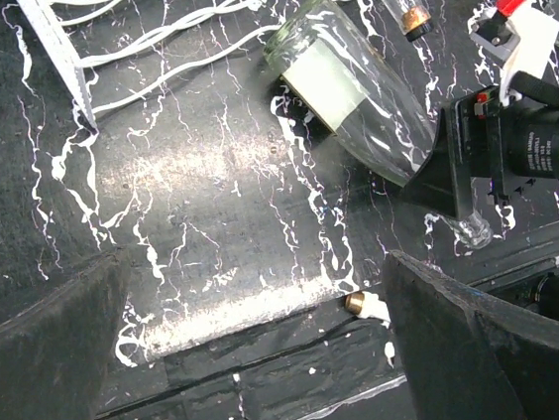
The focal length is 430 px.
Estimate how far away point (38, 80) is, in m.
0.372
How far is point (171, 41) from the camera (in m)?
0.412
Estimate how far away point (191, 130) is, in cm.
41.0
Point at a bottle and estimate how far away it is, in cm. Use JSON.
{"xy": [322, 56], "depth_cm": 38.9}
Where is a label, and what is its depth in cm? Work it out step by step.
Location: (325, 84)
Endpoints: (300, 56), (351, 113)
Size in pixels = √((351 − 300)² + (113 − 56)²) = 76 px
Physical size ≈ 7.0 cm
Distance = focal length × physical size / size in pixels = 430 × 7.0 / 76 = 39.6 cm
